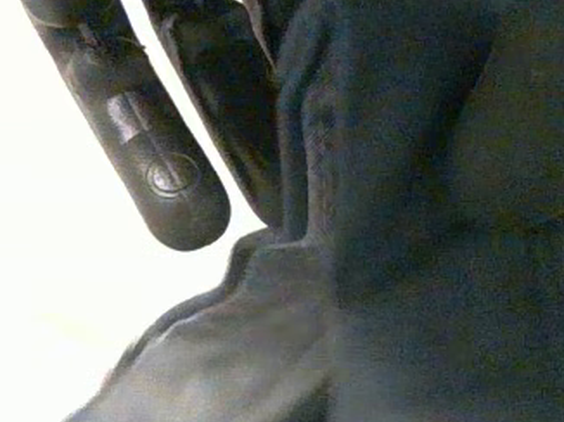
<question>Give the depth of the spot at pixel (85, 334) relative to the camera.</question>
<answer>55.0 cm.</answer>
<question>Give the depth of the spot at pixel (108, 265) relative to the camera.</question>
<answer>54.1 cm.</answer>
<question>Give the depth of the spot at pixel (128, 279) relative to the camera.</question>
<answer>54.4 cm.</answer>
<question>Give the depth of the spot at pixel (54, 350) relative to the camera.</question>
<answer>55.0 cm.</answer>
